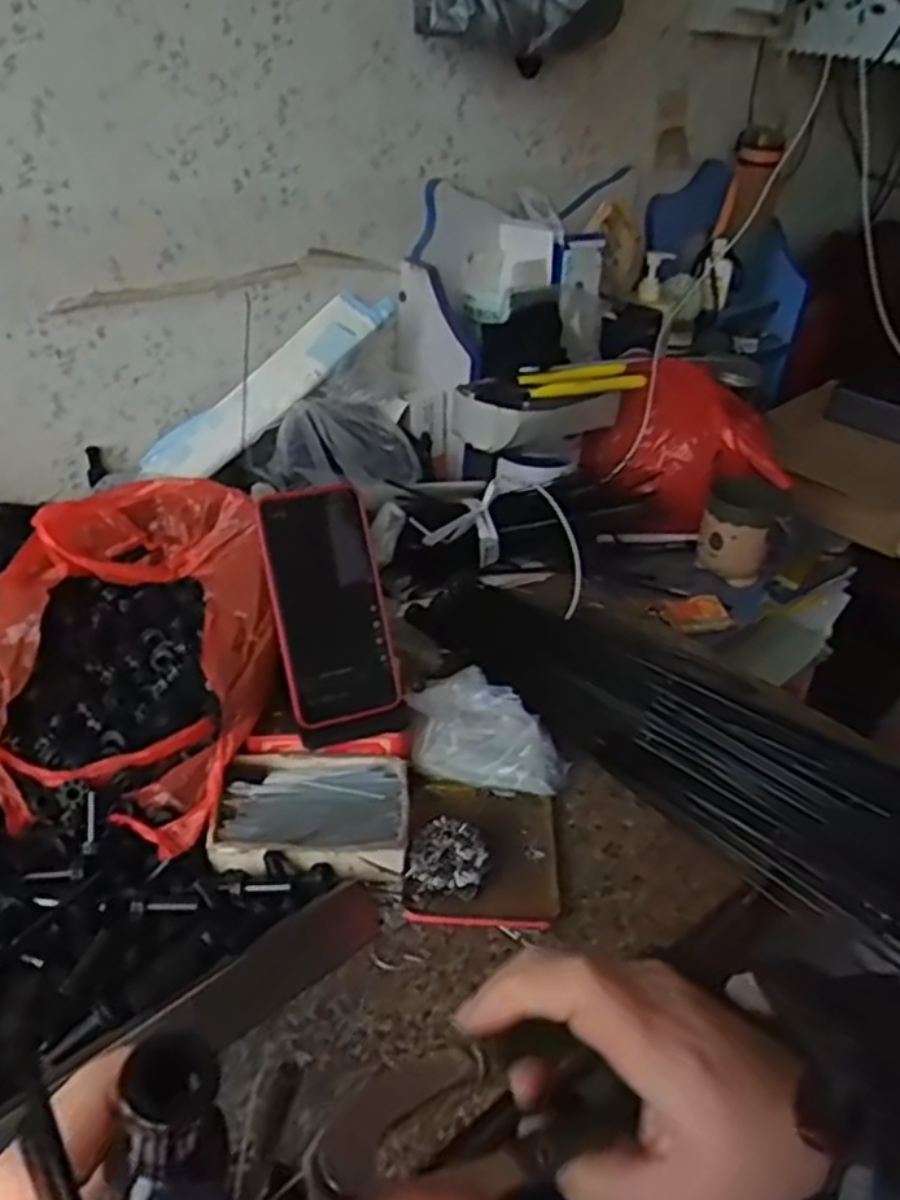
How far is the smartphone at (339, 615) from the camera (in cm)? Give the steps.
Edge pixels: (305, 490), (355, 739)
Actual size across the view ≈ 17.8 cm
Size in pixels = √((355 - 305)² + (739 - 490)²) = 254 px
Focal length ≈ 880 px
Distance = focal length × actual size / size in pixels = 880 × 17.8 / 254 = 61.7 cm
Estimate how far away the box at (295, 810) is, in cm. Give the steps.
Edge pixels: (218, 811), (408, 823)
Actual size across the view ≈ 12.8 cm
Size in pixels = √((408 - 218)² + (823 - 811)²) = 190 px
Distance = focal length × actual size / size in pixels = 880 × 12.8 / 190 = 59.3 cm
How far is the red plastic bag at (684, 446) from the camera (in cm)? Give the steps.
Edge pixels: (610, 526), (773, 445)
Actual size across the view ≈ 21.4 cm
Size in pixels = √((773 - 610)² + (526 - 445)²) = 182 px
Distance = focal length × actual size / size in pixels = 880 × 21.4 / 182 = 103.5 cm
